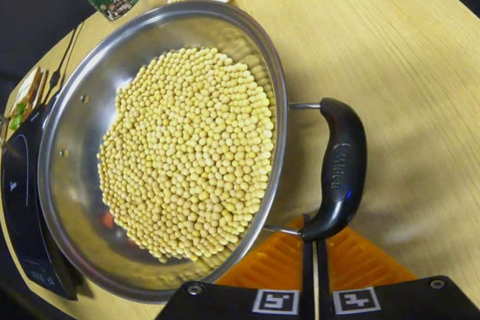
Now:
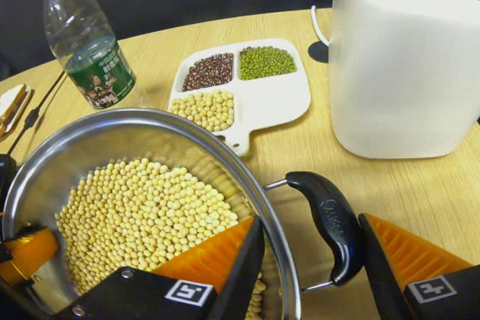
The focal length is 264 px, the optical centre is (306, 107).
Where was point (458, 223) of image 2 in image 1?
[402, 12]
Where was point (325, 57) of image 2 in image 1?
out of view
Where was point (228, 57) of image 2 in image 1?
out of view
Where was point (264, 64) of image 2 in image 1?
out of view
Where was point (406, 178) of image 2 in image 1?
out of view
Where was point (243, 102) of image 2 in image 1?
out of view
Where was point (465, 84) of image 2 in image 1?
out of view
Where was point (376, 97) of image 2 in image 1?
out of view
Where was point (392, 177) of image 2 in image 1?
out of view
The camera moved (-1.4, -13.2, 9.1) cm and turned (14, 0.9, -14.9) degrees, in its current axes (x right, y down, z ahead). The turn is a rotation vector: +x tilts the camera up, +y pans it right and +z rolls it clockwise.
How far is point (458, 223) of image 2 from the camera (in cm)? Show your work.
In image 1: (402, 12)
Lens distortion: too large to triangulate
Estimated depth ~ 17.5 cm
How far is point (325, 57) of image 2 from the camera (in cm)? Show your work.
In image 1: out of view, so can't triangulate
Estimated depth ~ 34.4 cm
